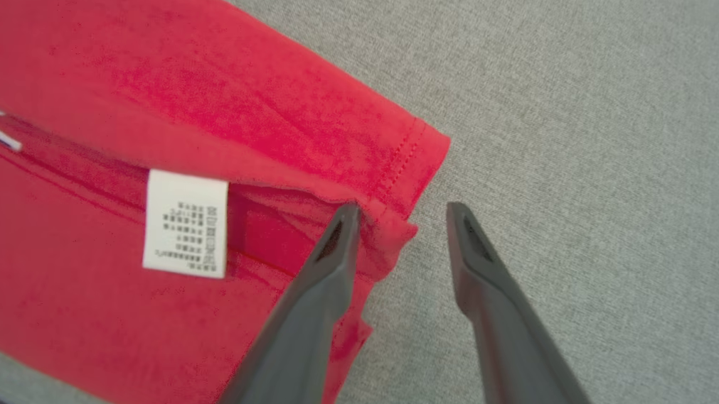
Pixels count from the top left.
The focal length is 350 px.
Input: Quick one: depth of the care label?
Output: About 12.3 centimeters.
Input: How wide does the hand have to open to take the care label?
Output: About 2.8 centimeters.
